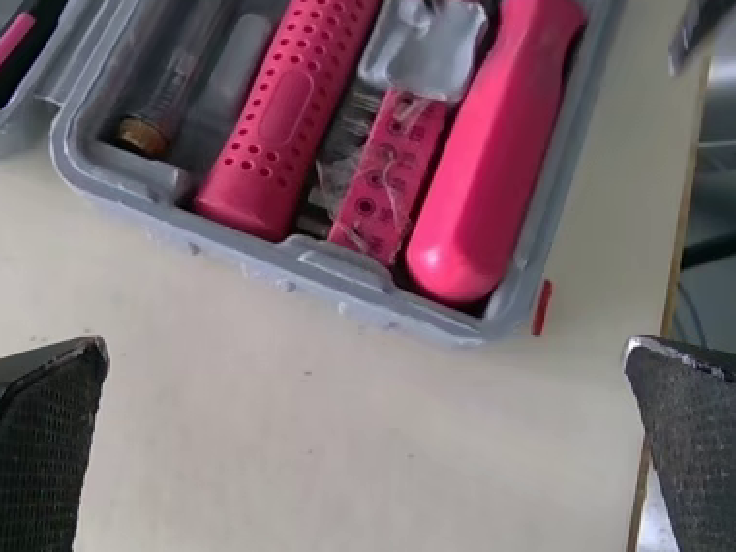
Depth to the dotted pink handle seen at [297, 55], please. Report lengths in inches.
=> Around 7.8 inches.
The point at [363, 326] is how far from the camera, in inches?
=> Around 7.7 inches.
In this picture, how far from the camera is the point at [539, 184], in inches?
=> Around 7.5 inches.
Can you estimate how far the point at [303, 161] is from the dotted pink handle seen at [297, 55], in inches?
=> Around 1.1 inches.
